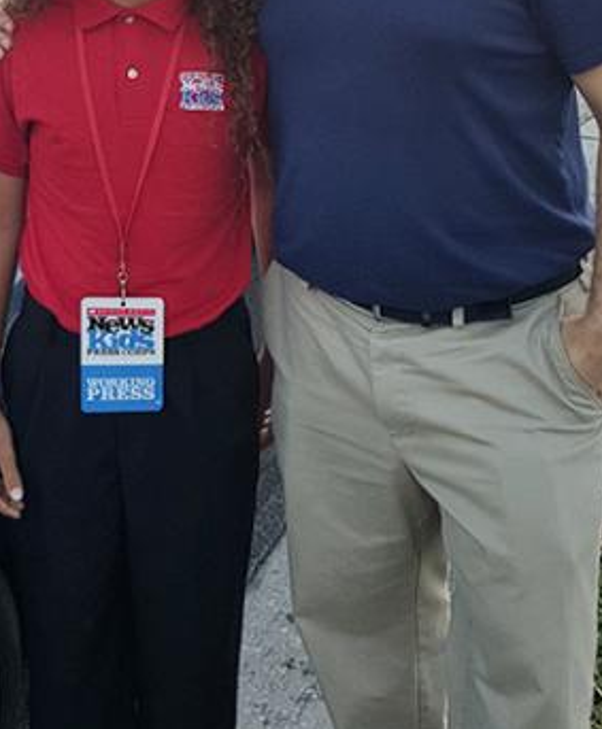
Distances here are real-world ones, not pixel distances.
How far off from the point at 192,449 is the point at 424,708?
0.71 meters

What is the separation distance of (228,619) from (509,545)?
1.48ft

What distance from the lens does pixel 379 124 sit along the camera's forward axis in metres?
2.03

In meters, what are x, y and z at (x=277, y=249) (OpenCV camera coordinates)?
(-0.03, -0.16, 2.23)

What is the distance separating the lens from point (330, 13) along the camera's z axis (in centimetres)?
202

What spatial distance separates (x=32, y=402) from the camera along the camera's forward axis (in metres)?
2.21

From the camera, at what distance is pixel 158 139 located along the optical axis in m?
2.05

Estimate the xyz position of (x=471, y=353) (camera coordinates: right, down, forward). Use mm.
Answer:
(228, -15, 2179)

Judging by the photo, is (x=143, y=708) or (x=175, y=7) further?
(x=143, y=708)

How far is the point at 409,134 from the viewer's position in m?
2.03

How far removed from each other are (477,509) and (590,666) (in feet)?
1.11

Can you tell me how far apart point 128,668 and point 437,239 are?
86 cm

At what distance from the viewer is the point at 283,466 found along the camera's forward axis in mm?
2403

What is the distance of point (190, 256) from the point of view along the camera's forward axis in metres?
2.13

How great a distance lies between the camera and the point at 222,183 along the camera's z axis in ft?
6.95

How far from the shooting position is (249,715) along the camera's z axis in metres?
3.07

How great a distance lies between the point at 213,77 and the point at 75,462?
0.56 metres

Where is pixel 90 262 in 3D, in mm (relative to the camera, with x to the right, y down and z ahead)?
(-280, -136, 2117)

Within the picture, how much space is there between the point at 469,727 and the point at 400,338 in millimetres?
619

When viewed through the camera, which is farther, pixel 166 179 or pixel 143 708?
pixel 143 708
